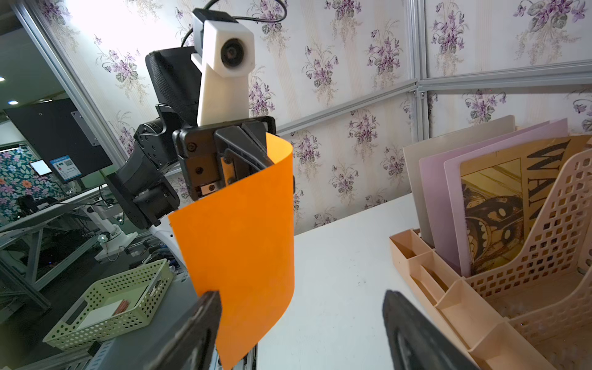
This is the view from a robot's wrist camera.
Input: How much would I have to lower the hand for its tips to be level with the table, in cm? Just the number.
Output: 40.8
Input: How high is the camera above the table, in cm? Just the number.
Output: 48.9
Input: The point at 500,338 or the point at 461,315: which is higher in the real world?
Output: point at 500,338
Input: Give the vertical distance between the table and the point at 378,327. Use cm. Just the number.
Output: 0.0
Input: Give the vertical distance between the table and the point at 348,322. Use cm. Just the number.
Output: 0.0
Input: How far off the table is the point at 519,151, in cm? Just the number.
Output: 28.0
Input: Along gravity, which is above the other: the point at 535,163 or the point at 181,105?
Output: point at 181,105
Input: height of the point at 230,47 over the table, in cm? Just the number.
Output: 52.9
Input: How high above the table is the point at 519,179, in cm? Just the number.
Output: 23.1
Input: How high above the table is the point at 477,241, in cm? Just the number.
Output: 14.2
